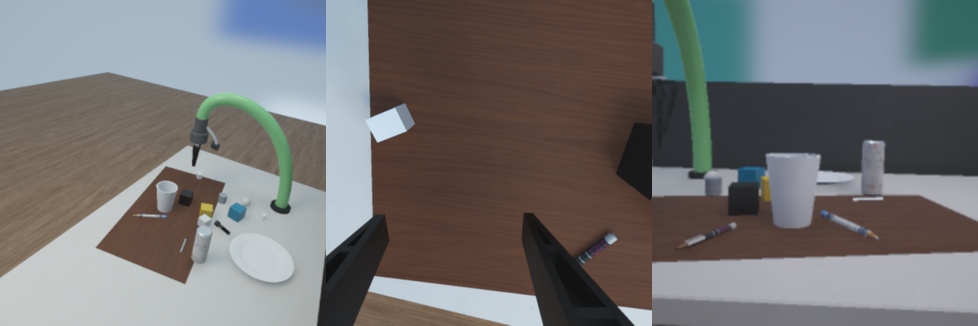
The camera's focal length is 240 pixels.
- Compare the block @ (390, 123) with the pencil @ (596, 248): which one is closer to the camera?
1: the block 2: the pencil
- 1: the block
- I'd like the distance from the camera to the point at (396, 224).
1: 44.6 cm 2: 76.6 cm 3: 25.9 cm
- 3: 25.9 cm
- Depth estimate for the point at (403, 296), please.
1: 54.1 cm 2: 30.1 cm
- 2: 30.1 cm
- Can you tell me which is farther away, the point at (340, 201) or the point at (459, 20)?
1: the point at (340, 201) 2: the point at (459, 20)
- 1: the point at (340, 201)
